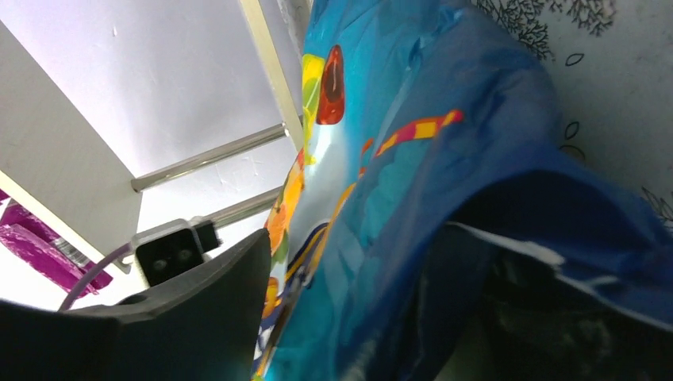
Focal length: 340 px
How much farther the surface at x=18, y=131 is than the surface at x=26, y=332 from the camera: 0.322 m.
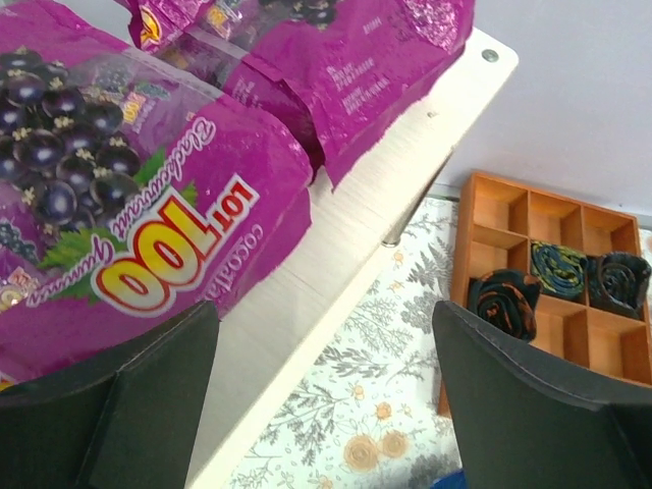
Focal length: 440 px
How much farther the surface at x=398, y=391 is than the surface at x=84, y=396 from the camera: 0.468 m.
